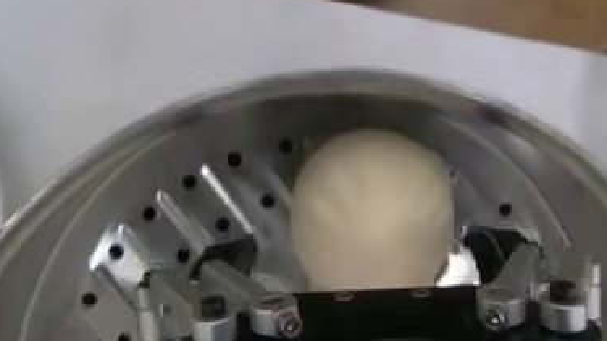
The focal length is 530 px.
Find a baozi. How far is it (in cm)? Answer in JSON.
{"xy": [372, 201], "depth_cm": 21.1}
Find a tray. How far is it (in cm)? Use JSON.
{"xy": [105, 282], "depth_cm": 24.3}
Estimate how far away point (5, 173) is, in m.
0.372
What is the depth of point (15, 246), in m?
0.177
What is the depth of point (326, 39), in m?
0.398
